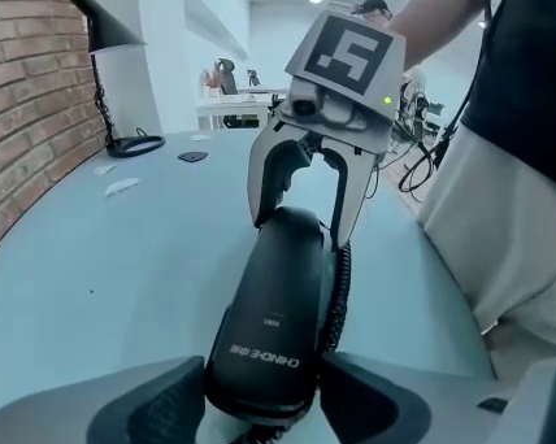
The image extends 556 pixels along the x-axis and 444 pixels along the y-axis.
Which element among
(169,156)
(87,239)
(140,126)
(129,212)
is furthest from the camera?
(140,126)

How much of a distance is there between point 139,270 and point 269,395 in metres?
0.173

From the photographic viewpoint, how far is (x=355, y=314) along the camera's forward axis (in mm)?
153

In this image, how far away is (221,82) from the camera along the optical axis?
1.695 meters

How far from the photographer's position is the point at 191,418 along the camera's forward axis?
6.5cm

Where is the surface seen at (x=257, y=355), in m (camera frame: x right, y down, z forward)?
(-0.010, 0.070, 0.088)

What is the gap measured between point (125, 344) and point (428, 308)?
28.2cm

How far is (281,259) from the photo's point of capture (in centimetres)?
13.0

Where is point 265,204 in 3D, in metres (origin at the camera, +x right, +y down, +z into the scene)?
(-0.012, -0.017, 0.191)

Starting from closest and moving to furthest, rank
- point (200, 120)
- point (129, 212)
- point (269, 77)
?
point (129, 212), point (200, 120), point (269, 77)

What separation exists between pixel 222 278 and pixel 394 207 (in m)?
0.284

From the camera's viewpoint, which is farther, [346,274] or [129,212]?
[129,212]

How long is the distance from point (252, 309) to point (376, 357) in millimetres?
110

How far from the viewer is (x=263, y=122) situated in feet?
4.037

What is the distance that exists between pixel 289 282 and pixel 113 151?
61.7cm

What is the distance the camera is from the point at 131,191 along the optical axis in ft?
0.958

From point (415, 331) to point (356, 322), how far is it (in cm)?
5.9

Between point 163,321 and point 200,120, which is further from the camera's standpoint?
point 200,120

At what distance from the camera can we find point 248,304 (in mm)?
106

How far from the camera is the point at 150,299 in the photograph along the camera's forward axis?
0.480 feet

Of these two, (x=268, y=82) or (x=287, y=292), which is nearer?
(x=287, y=292)

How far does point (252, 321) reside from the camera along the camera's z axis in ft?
0.324

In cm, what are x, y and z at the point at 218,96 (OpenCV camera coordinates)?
(-51.1, -115.7, 162.2)
